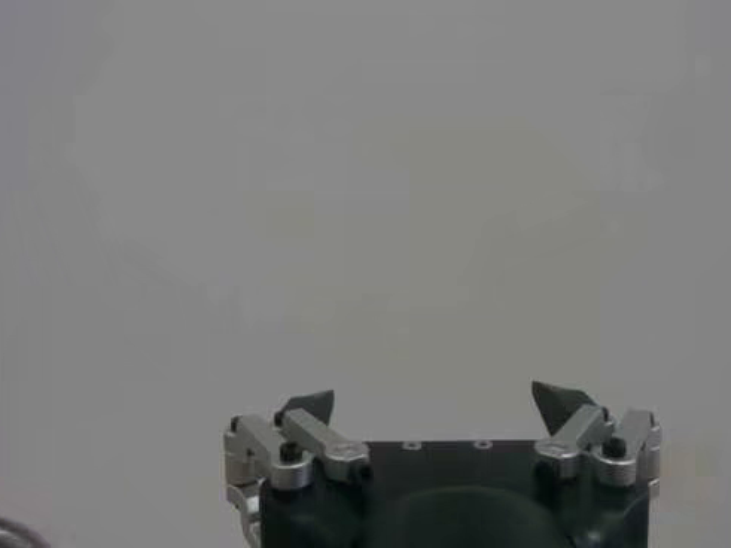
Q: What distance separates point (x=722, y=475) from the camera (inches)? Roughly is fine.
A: 14
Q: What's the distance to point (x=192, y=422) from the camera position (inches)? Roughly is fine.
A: 15
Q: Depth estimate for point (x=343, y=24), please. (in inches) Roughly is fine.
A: 13
